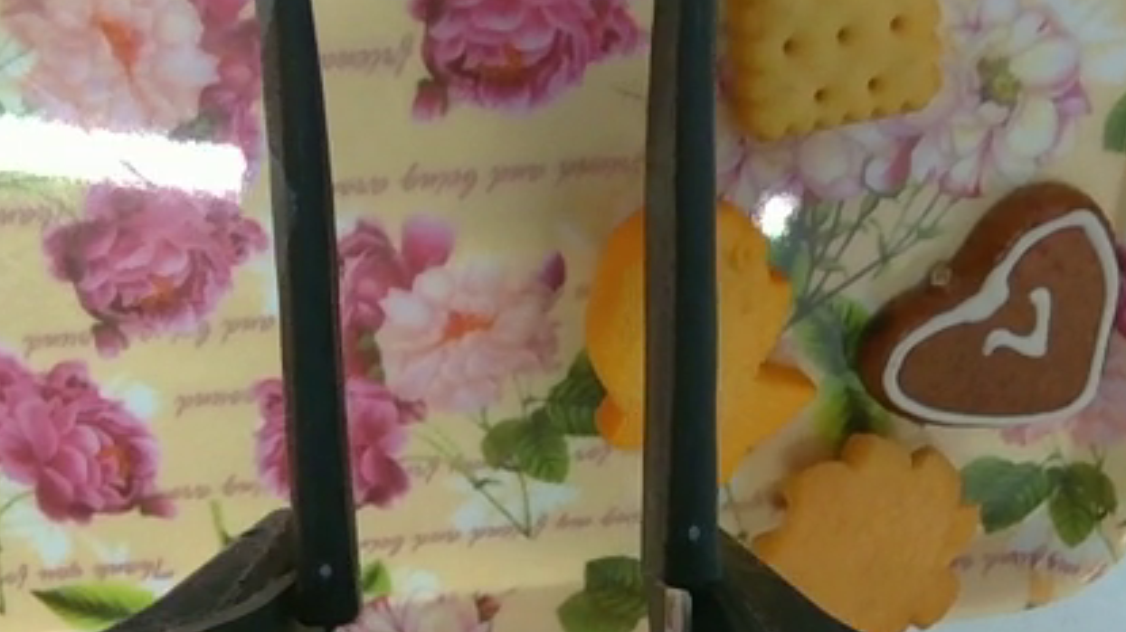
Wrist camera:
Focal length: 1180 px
Trimming the image from the top edge downward, which of the orange cookie located at (869, 541) or the dark brown heart cookie located at (980, 356) stays visible longer? The orange cookie
Is it true that the orange cookie located at (869, 541) is anywhere but the right half of the image? No
If this photo were turned upside down, which would then appear lower in it: the dark brown heart cookie located at (980, 356) or the orange cookie located at (869, 541)? The dark brown heart cookie
Hit the orange cookie located at (869, 541) from its right side, as seen in the image: would it move toward the picture's middle? Yes
If the image centre were the origin and the x-axis pointed left, would the dark brown heart cookie located at (980, 356)'s x value be positive or negative? Negative
